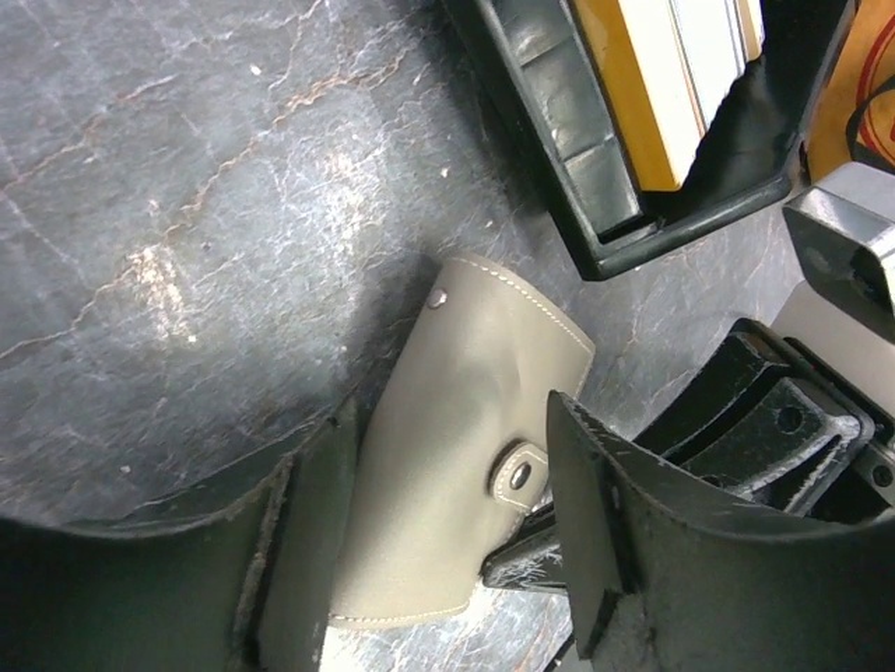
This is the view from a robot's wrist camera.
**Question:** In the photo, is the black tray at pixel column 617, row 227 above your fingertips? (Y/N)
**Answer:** Y

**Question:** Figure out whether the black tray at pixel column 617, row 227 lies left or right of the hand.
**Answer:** right

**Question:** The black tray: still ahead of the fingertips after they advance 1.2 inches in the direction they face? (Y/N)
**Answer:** Y

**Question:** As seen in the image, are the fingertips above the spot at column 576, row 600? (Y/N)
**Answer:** Y

